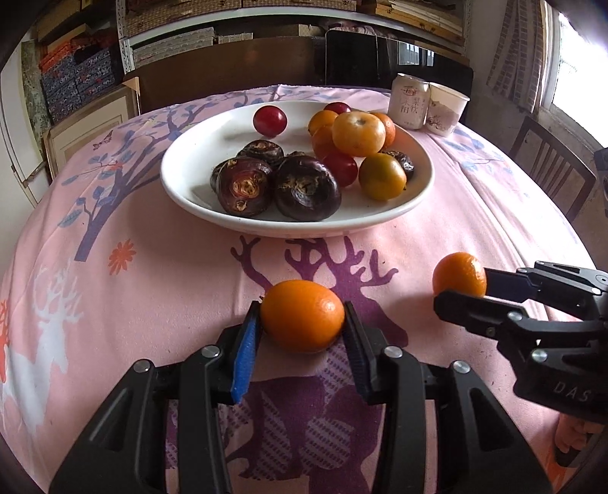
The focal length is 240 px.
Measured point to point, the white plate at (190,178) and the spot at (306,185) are 4.5 inches apart.
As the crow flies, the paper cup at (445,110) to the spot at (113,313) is 18.8 inches.
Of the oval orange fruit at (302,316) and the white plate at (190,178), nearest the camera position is the oval orange fruit.
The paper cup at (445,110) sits 11.1 inches from the camera.
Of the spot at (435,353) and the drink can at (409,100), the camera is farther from the drink can at (409,100).
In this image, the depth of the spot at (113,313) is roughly 4.7 inches.
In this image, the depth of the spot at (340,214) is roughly 6.7 inches.
